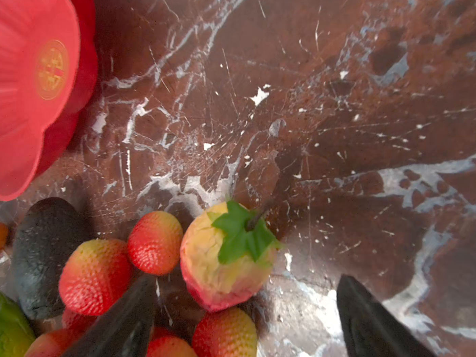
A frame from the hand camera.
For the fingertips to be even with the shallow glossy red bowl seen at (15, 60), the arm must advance 0.225 meters.
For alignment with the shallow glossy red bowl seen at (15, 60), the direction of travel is left.
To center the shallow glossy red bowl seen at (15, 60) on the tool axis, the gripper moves 0.262 meters to the left and 0.059 meters up.
